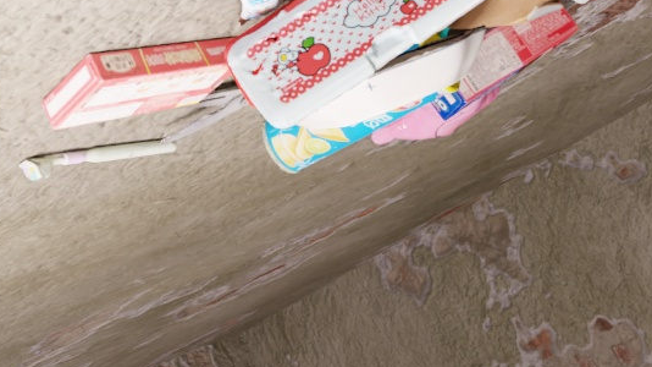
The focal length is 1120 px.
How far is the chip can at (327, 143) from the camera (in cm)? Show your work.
Edge pixels: (263, 126), (457, 81)
Real span across the view: about 20.9 cm
Apparent span = sqrt((457 - 263)^2 + (126 - 81)^2) = 199 px
Depth = focal length * real span / apparent span = 1120 * 20.9 / 199 = 117.6 cm
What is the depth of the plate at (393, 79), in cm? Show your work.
Edge pixels: (301, 125), (480, 43)
Real span across the view: about 16.7 cm
Apparent span = sqrt((480 - 301)^2 + (125 - 43)^2) = 197 px
Depth = focal length * real span / apparent span = 1120 * 16.7 / 197 = 94.9 cm
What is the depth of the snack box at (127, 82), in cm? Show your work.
Edge pixels: (42, 101), (229, 72)
Real span across the view: about 14.9 cm
Apparent span = sqrt((229 - 42)^2 + (101 - 72)^2) = 189 px
Depth = focal length * real span / apparent span = 1120 * 14.9 / 189 = 88.3 cm
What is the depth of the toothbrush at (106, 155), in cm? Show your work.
Edge pixels: (22, 172), (172, 141)
Real span across the view: about 14.2 cm
Apparent span = sqrt((172 - 22)^2 + (172 - 141)^2) = 153 px
Depth = focal length * real span / apparent span = 1120 * 14.2 / 153 = 103.9 cm
